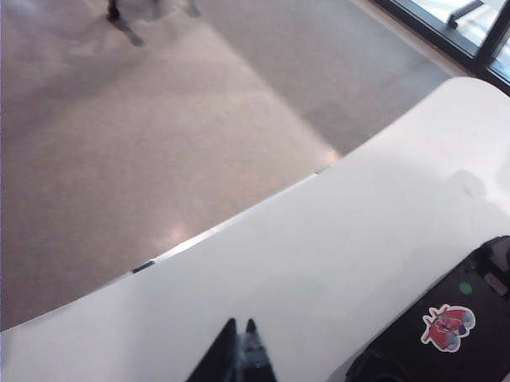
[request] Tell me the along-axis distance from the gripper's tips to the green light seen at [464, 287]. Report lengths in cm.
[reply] 18
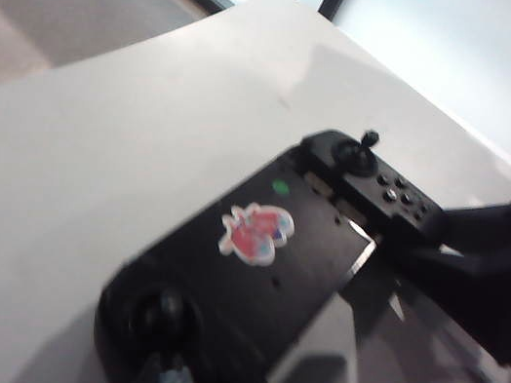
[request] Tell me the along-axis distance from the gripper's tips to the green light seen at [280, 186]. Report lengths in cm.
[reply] 17
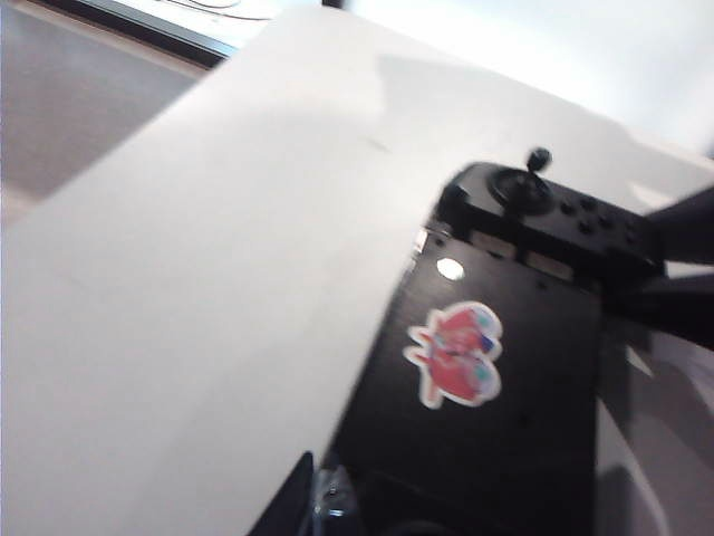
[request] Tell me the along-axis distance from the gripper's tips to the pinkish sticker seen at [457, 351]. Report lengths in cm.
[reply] 8
